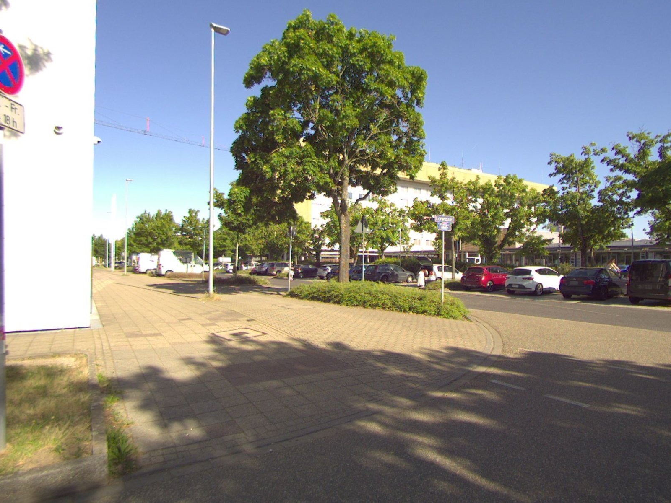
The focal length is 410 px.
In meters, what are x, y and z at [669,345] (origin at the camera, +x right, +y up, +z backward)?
(6.02, -1.63, -7.45)

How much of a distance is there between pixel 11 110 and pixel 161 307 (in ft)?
27.4

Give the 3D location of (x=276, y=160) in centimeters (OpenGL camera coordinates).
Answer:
(-186, 271, -1284)

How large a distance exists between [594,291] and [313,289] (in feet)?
43.3

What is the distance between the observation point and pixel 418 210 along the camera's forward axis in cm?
2633

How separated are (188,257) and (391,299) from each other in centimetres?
3134

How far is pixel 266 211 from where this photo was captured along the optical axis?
15783 mm

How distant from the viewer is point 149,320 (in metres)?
8.57

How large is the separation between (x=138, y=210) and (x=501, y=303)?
50565 mm

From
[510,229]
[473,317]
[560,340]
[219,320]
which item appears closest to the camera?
[560,340]

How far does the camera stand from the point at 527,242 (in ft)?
165

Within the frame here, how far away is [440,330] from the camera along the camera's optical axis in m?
8.66

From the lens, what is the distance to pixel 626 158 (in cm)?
2502

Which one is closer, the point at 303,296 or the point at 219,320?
the point at 219,320

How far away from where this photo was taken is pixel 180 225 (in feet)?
124

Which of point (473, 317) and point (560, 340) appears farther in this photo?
point (473, 317)

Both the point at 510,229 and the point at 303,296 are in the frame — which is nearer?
the point at 303,296

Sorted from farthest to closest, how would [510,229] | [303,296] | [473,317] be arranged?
1. [510,229]
2. [303,296]
3. [473,317]

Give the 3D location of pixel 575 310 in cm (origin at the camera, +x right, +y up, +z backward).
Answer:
(723, -173, -1249)

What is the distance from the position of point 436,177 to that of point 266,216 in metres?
14.5

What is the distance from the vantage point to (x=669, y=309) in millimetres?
13541

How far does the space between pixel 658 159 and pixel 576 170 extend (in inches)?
337

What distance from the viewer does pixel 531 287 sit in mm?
21125
